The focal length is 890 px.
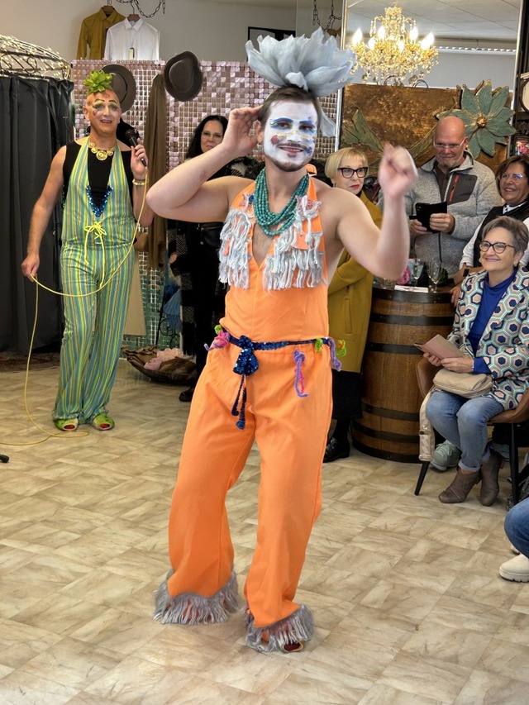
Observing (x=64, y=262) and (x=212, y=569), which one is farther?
(x=64, y=262)

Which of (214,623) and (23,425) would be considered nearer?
(214,623)

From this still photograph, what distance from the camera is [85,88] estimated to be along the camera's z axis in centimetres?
598

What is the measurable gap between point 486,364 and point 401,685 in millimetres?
1669

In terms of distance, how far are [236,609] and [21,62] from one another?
199 inches

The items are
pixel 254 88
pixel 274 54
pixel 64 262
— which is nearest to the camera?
pixel 274 54

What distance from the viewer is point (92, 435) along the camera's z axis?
4.58 metres

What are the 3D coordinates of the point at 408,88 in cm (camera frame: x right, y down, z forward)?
(84, -155, 520)

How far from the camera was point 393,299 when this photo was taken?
13.9 feet

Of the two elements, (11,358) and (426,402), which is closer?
(426,402)

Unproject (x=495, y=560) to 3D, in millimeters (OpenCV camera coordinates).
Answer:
(842, 760, 3240)

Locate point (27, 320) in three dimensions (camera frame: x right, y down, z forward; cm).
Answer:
(-165, -22, 618)

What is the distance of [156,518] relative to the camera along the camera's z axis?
3.49 metres

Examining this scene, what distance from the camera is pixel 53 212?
20.1 feet

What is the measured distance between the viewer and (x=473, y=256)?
439cm

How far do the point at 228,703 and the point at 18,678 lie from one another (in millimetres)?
559

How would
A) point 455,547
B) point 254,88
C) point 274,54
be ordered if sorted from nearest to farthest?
1. point 274,54
2. point 455,547
3. point 254,88

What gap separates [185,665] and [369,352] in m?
2.22

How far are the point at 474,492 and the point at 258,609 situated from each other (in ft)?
5.85

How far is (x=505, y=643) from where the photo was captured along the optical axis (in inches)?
104

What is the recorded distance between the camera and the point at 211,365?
2531mm

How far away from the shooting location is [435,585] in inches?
119

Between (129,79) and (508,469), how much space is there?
119 inches
